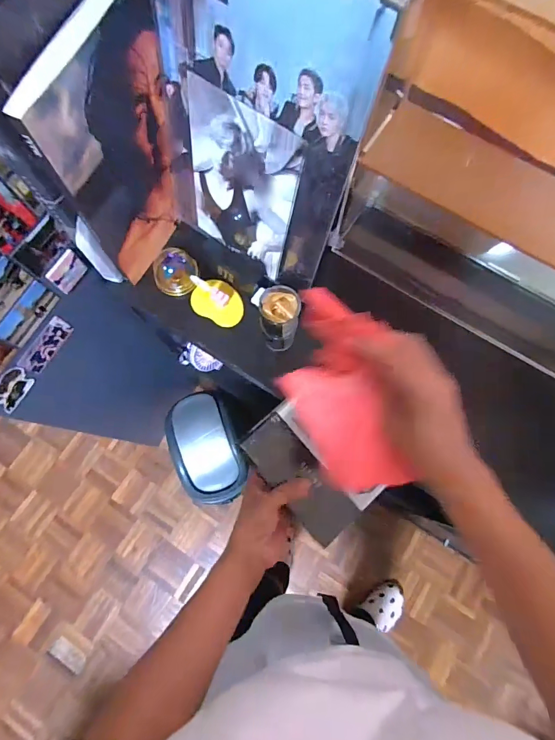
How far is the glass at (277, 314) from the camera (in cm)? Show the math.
Endpoints: (283, 286), (274, 351)
Real size ≈ 8.8 cm
Size in pixels = √((283 − 274)² + (351 − 286)²) = 66 px
Focal length ≈ 370 px
Distance from the camera = focal length × real size / size in pixels = 370 × 8.8 / 66 = 49.3 cm
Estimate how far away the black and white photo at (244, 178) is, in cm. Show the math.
Endpoints: (188, 74), (273, 281)
Real size ≈ 27.9 cm
Size in pixels = √((273 − 188)² + (281 − 74)²) = 224 px
Distance from the camera = focal length × real size / size in pixels = 370 × 27.9 / 224 = 46.1 cm
